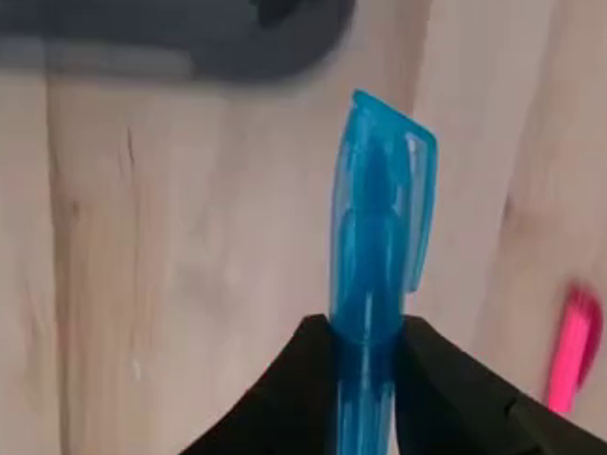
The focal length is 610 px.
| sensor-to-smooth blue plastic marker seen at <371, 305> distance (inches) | 3.9 |
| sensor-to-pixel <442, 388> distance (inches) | 3.0 |
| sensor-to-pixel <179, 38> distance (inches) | 8.9 |
